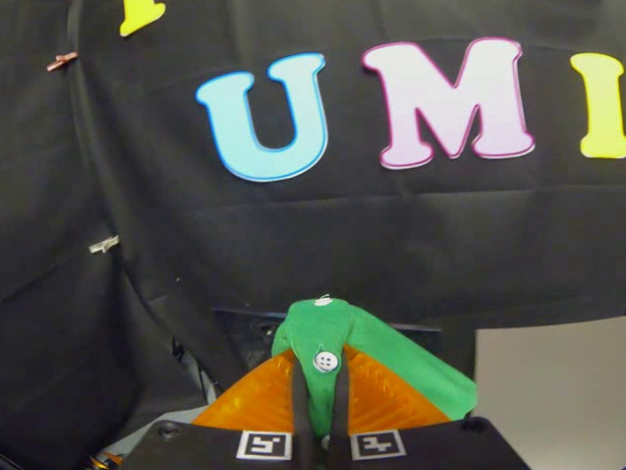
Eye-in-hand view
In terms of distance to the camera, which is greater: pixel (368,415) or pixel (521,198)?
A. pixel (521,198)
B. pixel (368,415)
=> A. pixel (521,198)
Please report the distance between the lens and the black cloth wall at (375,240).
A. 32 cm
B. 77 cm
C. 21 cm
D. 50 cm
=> B. 77 cm
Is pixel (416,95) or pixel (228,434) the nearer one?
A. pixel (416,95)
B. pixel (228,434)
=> B. pixel (228,434)
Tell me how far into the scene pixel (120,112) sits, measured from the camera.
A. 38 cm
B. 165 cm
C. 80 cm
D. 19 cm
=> C. 80 cm
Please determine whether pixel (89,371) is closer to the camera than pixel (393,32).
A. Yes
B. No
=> B. No
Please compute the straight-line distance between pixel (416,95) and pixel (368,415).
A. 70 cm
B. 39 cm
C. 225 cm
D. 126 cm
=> A. 70 cm
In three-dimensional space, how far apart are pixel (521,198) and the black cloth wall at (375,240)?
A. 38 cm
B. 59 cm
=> A. 38 cm
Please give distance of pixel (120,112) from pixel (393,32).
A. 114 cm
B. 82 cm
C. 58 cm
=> B. 82 cm
